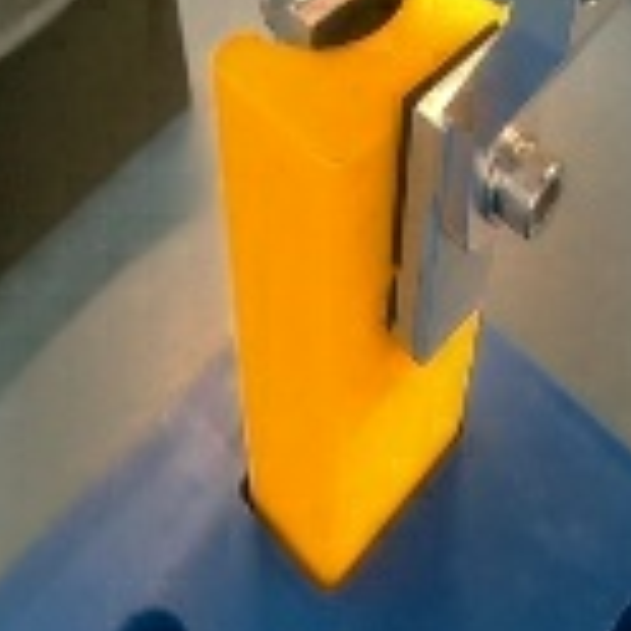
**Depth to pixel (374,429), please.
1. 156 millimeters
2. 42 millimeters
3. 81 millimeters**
1

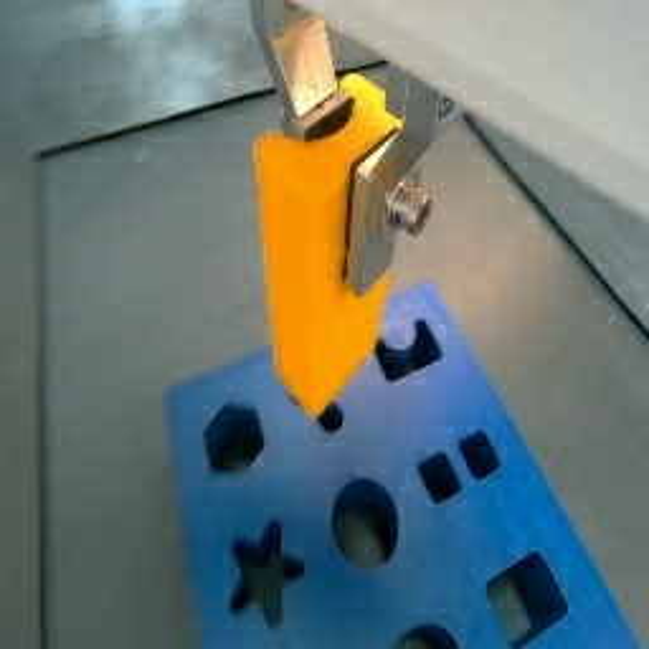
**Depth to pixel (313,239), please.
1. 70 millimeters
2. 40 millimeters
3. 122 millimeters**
3

